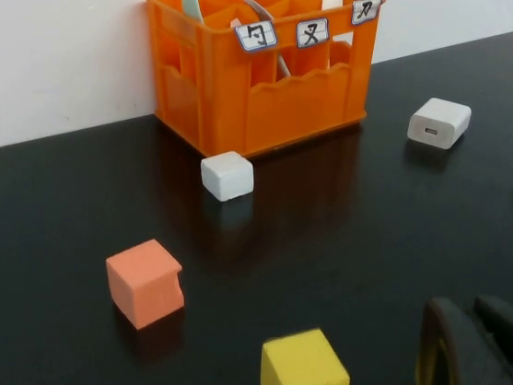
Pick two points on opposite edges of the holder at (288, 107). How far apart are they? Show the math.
Actual span ≈ 23.4 cm
Edge pixels: (153, 80), (373, 52)
Span in the image = √((373 - 153)² + (80 - 52)²) = 222 px
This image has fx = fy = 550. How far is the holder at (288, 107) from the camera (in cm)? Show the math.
Depth = focal length · actual span / span in the image = 550 · 23.4 / 222 = 58.0 cm
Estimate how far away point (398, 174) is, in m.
0.53
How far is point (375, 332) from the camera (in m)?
0.36
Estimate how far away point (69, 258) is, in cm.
43.0
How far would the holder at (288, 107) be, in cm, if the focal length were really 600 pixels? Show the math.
Depth = focal length · actual span / span in the image = 600 · 23.4 / 222 = 63.2 cm
